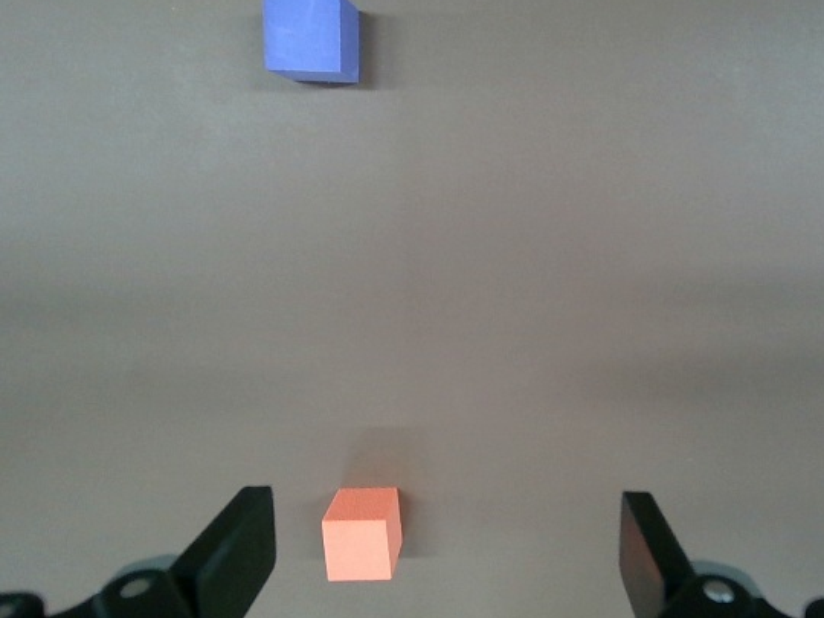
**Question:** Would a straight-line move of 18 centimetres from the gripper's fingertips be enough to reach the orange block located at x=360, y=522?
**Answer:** Nope

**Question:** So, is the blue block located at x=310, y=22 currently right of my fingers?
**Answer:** Nope

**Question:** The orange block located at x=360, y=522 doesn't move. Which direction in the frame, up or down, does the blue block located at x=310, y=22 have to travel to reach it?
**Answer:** Down

